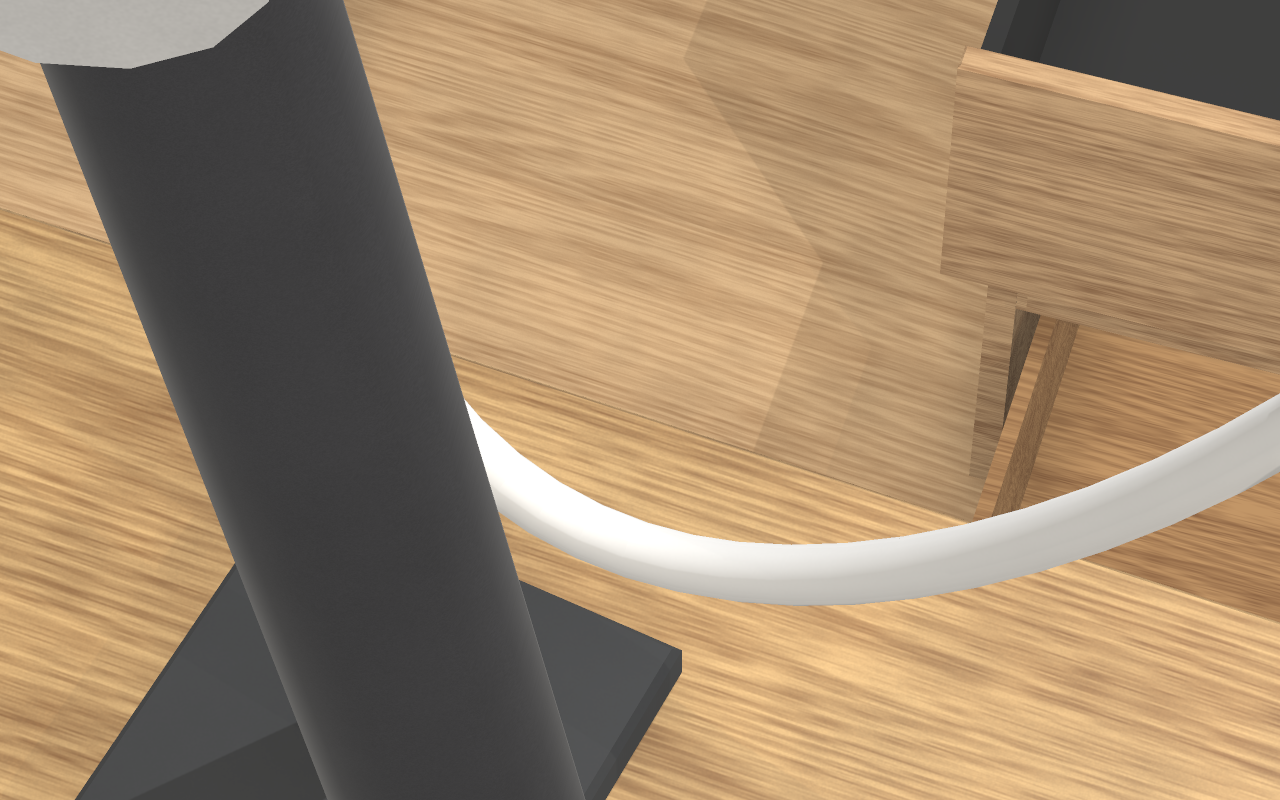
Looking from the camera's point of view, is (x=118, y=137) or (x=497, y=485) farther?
(x=497, y=485)

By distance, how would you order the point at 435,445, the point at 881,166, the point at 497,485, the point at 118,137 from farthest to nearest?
the point at 881,166
the point at 497,485
the point at 435,445
the point at 118,137

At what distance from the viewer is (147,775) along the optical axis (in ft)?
3.865

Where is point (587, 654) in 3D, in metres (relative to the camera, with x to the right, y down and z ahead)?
(-0.014, 0.067, 1.199)

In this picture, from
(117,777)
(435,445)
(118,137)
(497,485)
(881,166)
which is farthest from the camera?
(881,166)

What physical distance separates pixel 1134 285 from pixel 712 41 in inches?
28.95

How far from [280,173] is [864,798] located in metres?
0.577

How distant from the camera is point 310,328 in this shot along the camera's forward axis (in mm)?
667

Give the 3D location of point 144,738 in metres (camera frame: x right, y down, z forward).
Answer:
(-0.128, 0.087, 1.184)

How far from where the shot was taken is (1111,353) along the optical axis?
236.4 cm

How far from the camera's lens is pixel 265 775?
46.37 inches

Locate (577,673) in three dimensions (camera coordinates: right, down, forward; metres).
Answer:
(-0.016, 0.071, 1.196)

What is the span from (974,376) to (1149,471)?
1448 mm

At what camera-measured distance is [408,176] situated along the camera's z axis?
8.053 feet

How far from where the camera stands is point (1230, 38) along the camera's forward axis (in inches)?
75.13

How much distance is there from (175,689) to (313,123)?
1.873 feet

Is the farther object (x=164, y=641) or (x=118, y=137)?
(x=164, y=641)

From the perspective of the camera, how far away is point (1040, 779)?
47.01 inches

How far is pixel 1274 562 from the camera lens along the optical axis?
228.9 cm

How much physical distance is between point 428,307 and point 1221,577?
1.627 m

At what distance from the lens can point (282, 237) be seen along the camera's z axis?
0.650 meters

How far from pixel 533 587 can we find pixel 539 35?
132.3cm

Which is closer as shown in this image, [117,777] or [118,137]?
[118,137]
